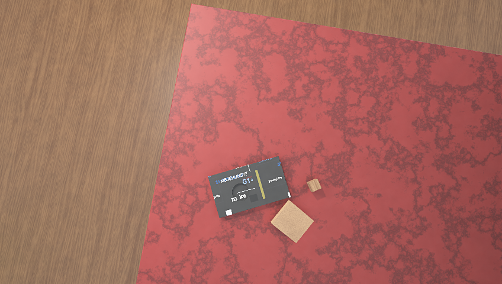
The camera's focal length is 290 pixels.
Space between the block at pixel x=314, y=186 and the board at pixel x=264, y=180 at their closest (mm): 46
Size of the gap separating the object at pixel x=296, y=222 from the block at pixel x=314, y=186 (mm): 47
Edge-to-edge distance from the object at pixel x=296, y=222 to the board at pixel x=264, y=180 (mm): 6
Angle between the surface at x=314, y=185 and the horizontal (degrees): 0
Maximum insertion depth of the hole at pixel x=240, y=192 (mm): 5
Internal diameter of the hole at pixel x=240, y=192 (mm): 39
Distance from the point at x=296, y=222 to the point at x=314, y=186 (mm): 91
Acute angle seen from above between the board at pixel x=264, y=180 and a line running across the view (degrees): 16
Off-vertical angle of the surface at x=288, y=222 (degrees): 72
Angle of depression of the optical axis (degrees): 85
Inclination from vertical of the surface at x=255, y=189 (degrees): 90
